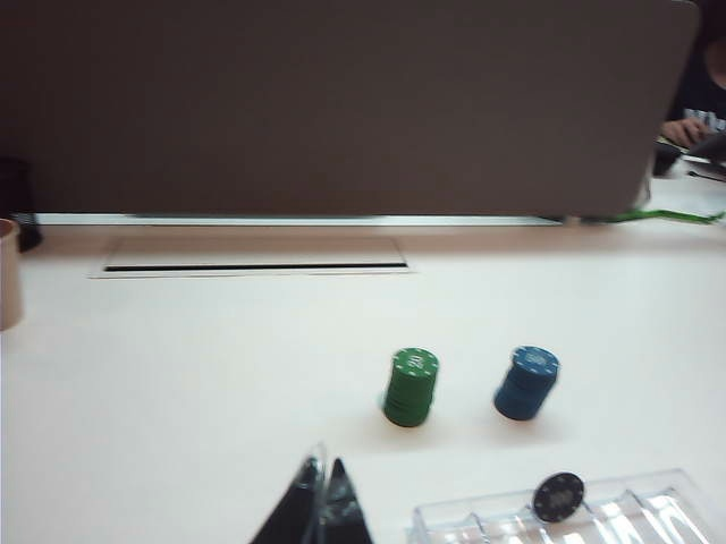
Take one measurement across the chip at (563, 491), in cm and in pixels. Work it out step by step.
True span: about 3.9 cm
Opposite edges: (537, 518), (578, 477)
Span in the image = sqrt((578 - 537)^2 + (518 - 477)^2) = 58 px
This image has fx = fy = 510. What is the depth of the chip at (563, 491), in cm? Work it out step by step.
Depth = focal length * true span / span in the image = 510 * 3.9 / 58 = 34.3 cm
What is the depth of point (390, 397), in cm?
42.0
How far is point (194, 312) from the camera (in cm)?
54.5
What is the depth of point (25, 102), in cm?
60.8
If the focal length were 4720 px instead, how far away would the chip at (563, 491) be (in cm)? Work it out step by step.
Depth = focal length * true span / span in the image = 4720 * 3.9 / 58 = 317.4 cm
